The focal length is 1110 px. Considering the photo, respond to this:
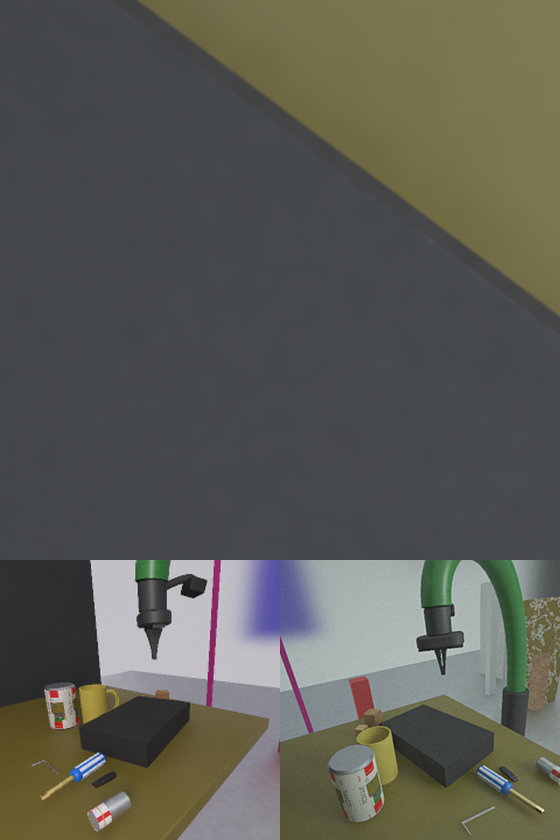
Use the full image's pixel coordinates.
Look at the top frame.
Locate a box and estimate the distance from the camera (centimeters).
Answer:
(227, 448), 25.7 centimeters

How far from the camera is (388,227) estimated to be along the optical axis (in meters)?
0.245

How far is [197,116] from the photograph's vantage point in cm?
24.4

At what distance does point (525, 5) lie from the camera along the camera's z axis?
28.4 centimetres

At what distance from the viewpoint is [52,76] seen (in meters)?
0.246

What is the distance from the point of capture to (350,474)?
0.256 metres
